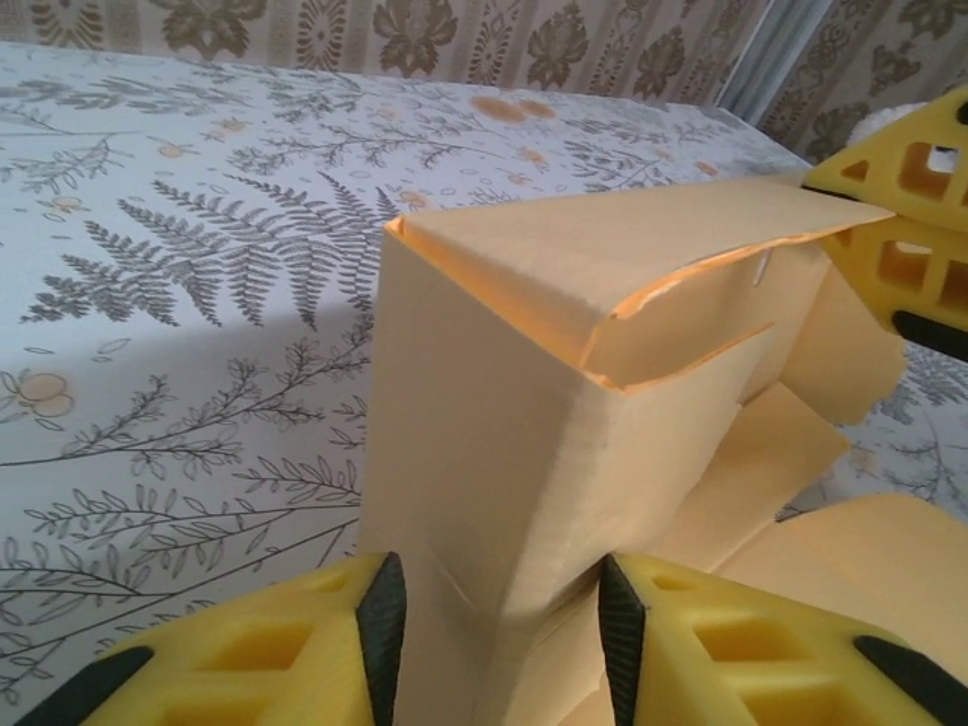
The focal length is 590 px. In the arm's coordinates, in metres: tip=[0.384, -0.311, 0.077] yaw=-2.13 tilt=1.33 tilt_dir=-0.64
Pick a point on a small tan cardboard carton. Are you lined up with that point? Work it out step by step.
Small tan cardboard carton: pixel (572, 424)
Spot straight below the gripper: (500, 579)
Gap right in the image ≈ -0.005 m (as if seen from straight overhead; perspective puts the point's pixel right of the landing spot)
Gap up in the image ≈ -0.004 m
Image right, in the arm's axes = (cos(yaw), sin(yaw)) = (cos(-2.13), sin(-2.13)) = (-0.531, -0.848)
Image up, in the arm's axes = (-sin(yaw), cos(yaw)) = (0.848, -0.531)
Move = gap right × image right + gap up × image up = -0.005 × (-0.531, -0.848) + (-0.004) × (0.848, -0.531) = (-0.001, 0.006) m
Target = tip + move = (0.384, -0.311) + (-0.001, 0.006) = (0.383, -0.305) m
Distance to move = √((-0.001)² + 0.006²) = 0.006 m
Lined up (within 0.02 m)? 0.006 < 0.02, so yes
